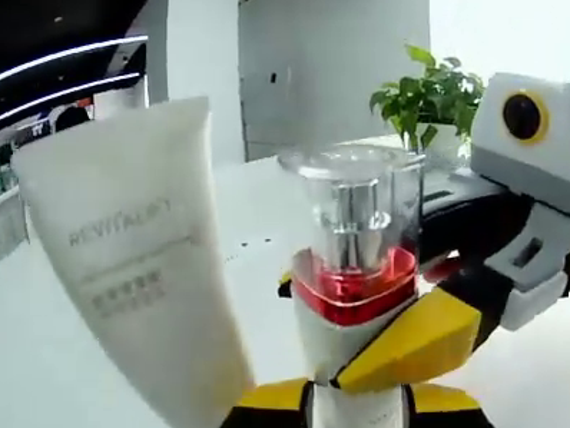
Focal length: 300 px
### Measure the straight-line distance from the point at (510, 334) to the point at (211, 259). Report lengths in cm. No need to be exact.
roughly 25 centimeters

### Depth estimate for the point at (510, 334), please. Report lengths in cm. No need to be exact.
It's roughly 19 centimeters from the lens.

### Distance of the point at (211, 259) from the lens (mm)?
89 millimeters from the camera.

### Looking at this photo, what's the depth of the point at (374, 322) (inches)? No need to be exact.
The point at (374, 322) sits about 3 inches away.

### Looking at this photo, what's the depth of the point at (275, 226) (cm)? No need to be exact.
48 centimeters from the camera.

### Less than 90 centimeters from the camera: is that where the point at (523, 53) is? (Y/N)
N.

